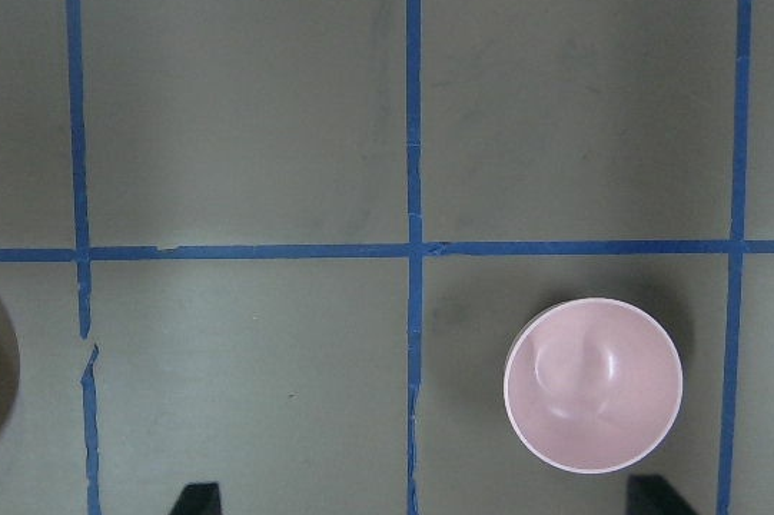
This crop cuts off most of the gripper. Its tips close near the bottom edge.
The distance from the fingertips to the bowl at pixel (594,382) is 37 centimetres.
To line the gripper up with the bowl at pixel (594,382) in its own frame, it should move 15 centimetres right and 7 centimetres down.
